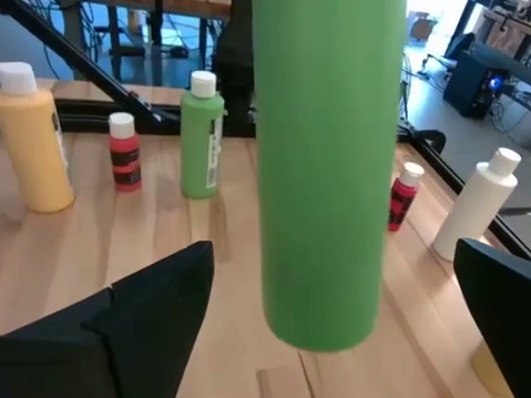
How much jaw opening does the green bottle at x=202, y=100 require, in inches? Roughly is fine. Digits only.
2
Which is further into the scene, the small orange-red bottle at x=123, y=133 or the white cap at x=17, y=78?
small orange-red bottle
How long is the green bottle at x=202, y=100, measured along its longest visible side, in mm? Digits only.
162
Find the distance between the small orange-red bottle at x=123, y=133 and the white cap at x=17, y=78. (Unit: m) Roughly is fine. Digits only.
0.11
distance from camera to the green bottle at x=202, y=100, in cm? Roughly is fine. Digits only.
41
